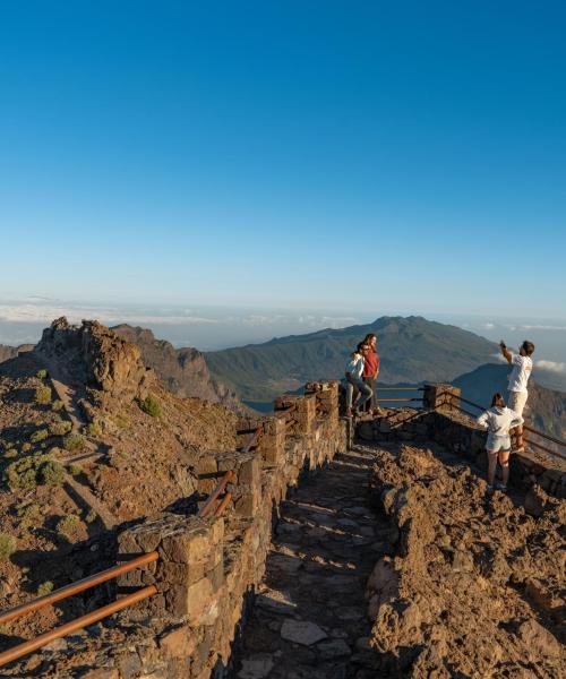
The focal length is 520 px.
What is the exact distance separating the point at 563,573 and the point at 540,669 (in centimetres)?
278

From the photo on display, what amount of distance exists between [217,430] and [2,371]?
599 inches

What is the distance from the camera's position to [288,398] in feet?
40.5

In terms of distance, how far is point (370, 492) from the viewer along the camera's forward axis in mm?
10602

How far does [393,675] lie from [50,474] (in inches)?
712

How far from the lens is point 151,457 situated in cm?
2598

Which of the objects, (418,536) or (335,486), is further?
(335,486)

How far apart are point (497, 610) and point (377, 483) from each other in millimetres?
4007

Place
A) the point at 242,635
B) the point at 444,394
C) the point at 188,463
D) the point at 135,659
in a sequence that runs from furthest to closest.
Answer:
1. the point at 188,463
2. the point at 444,394
3. the point at 242,635
4. the point at 135,659

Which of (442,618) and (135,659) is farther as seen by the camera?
(442,618)

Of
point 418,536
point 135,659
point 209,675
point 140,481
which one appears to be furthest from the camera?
point 140,481

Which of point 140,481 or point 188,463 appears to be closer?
point 140,481

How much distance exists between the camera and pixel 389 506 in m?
9.15

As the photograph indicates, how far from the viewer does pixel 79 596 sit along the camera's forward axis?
40.4 feet

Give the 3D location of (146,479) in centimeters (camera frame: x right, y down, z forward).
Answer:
(-613, 628, 2320)

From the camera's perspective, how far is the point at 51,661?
377cm

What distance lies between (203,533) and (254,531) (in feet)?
7.96

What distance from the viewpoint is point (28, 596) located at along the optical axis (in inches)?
556

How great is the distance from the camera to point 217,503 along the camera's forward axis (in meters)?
6.91

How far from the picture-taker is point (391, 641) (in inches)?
200

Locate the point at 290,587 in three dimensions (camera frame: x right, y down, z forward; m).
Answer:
(0.10, 3.53, 7.34)

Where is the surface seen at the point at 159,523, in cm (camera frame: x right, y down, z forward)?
(-119, 176, 495)

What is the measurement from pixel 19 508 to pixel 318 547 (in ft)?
45.9
